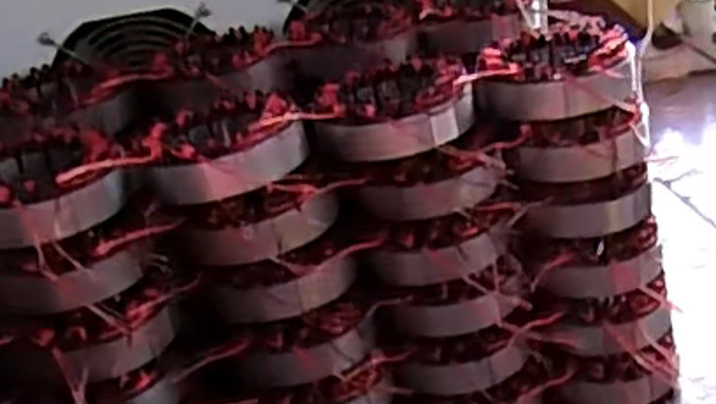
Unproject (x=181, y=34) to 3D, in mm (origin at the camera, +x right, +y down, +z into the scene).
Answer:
(-120, -114, 699)

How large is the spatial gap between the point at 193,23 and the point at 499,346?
305mm

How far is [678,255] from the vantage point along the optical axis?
0.76 metres

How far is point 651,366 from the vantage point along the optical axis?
1.879 ft

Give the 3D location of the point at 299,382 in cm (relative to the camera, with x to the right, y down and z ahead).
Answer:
(-3.2, 9.8, 55.1)

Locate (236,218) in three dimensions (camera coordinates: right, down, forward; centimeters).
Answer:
(-6.2, 0.9, 52.2)

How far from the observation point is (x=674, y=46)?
3.557 feet

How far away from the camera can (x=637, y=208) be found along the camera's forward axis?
58.3 centimetres

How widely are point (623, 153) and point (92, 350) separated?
0.30 meters

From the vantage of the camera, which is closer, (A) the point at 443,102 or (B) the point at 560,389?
(A) the point at 443,102

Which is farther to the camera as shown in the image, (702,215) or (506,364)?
(702,215)

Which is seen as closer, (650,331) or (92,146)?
(92,146)

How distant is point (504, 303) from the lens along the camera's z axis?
0.57 meters

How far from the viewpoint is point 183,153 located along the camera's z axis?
50.7 cm

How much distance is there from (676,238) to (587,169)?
0.872ft

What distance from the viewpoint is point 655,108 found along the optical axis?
1028 millimetres

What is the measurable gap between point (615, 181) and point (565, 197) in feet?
0.10

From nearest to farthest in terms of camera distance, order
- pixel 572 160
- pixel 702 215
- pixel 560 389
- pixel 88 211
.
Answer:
pixel 88 211
pixel 572 160
pixel 560 389
pixel 702 215

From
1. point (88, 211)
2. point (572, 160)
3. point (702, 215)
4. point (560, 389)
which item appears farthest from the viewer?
point (702, 215)

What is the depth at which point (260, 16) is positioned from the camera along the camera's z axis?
27.90 inches

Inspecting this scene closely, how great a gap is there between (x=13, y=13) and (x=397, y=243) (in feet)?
1.00

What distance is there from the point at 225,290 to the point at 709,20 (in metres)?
0.75

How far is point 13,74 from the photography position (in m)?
0.67
